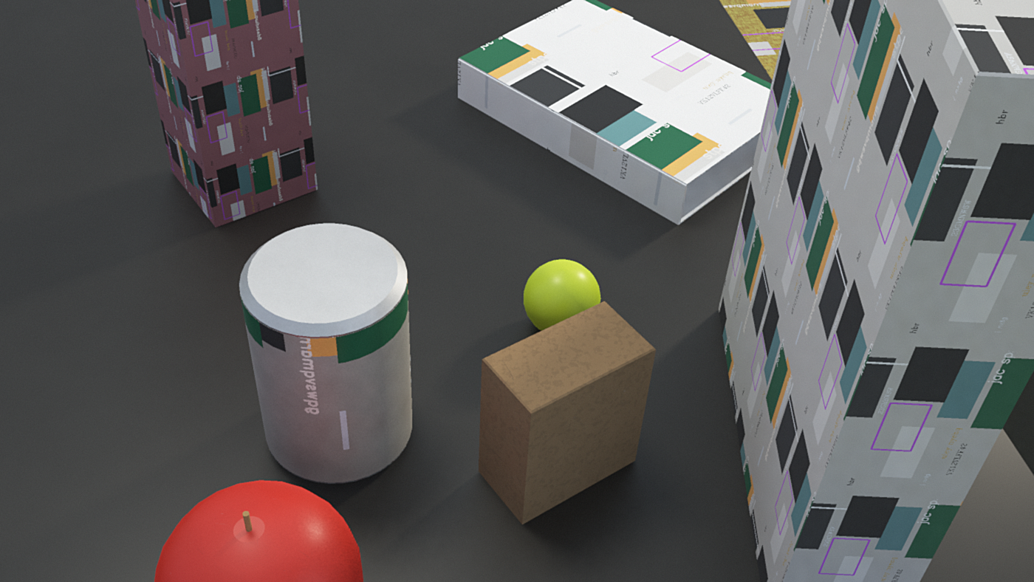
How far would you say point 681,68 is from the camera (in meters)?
0.769

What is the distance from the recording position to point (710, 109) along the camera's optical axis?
73.3 centimetres

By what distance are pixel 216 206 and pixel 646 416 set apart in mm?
289

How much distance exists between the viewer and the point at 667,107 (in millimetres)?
733

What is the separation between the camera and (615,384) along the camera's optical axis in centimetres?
49.5

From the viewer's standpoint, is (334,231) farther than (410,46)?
No

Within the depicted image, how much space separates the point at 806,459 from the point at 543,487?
12.9cm

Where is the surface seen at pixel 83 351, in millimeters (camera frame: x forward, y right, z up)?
(593, -235, -33)

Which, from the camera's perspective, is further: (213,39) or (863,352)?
(213,39)

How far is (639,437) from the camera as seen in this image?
1.775 feet

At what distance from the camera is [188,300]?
0.625 meters

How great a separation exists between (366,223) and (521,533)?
0.245 m

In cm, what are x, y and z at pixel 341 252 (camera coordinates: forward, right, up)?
(49.5, -7.9, 1.8)

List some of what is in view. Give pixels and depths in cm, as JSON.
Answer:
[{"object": "book", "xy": [622, 103], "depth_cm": 73.4}, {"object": "box", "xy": [563, 409], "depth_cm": 48.1}]

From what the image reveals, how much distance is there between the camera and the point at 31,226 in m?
0.666

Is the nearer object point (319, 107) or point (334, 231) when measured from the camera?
point (334, 231)

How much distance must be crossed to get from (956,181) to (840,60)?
0.380 ft

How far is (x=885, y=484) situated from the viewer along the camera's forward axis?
419 mm
